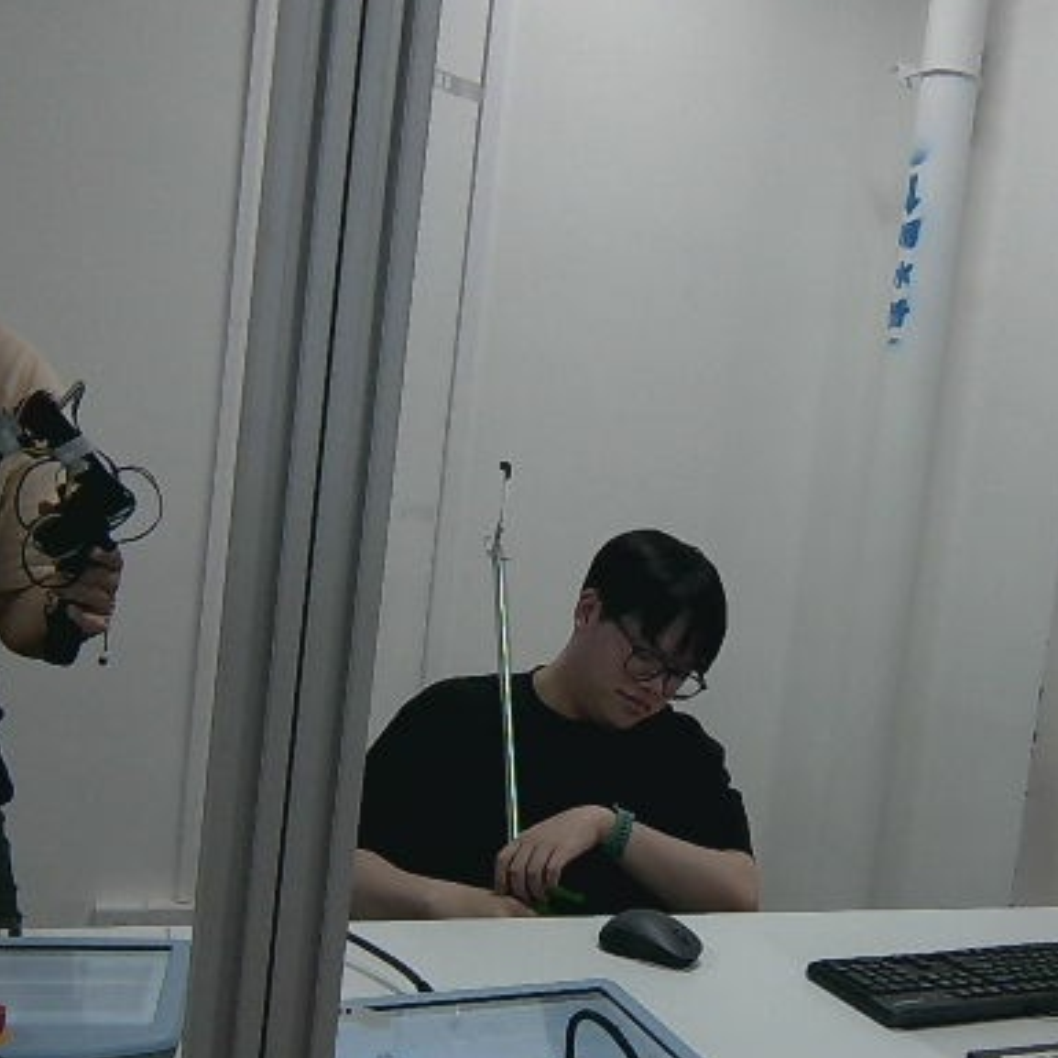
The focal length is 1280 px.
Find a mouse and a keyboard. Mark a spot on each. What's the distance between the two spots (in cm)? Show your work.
Mouse: pixel (641, 935), depth ≈ 126.9 cm
Keyboard: pixel (916, 990), depth ≈ 121.6 cm
Gap in the image plane ≈ 26.6 cm
Depth gap = 126.9 - 121.6 = 5.3 cm
Total distance = √(gap in the image plane² + depth gap²) = √(26.6² + 5.3²) = 27.1 cm
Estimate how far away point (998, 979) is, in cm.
128.1
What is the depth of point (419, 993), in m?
1.082
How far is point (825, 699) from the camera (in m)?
2.795
